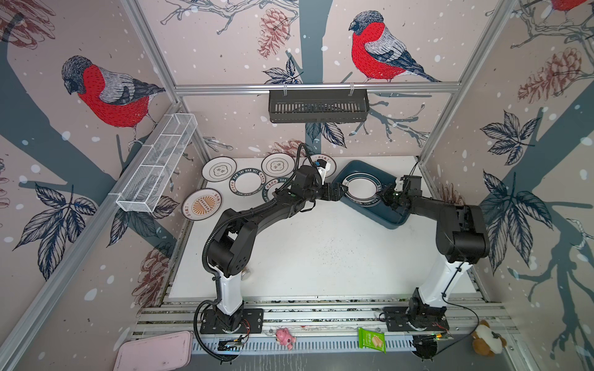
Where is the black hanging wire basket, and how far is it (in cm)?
(284, 106), 95.3 cm
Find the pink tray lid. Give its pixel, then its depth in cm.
(165, 351), 67.7 cm
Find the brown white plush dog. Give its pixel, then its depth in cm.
(485, 342), 68.4 cm
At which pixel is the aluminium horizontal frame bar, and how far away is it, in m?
(177, 87), 0.935 m
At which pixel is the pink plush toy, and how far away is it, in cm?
(283, 337), 69.3 cm
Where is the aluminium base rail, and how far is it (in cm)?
(313, 324), 74.1 cm
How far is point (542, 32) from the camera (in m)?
0.62
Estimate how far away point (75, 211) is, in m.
0.56
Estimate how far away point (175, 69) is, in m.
0.90
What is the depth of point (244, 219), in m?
0.53
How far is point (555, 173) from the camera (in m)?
0.59
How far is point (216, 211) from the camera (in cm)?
100.9
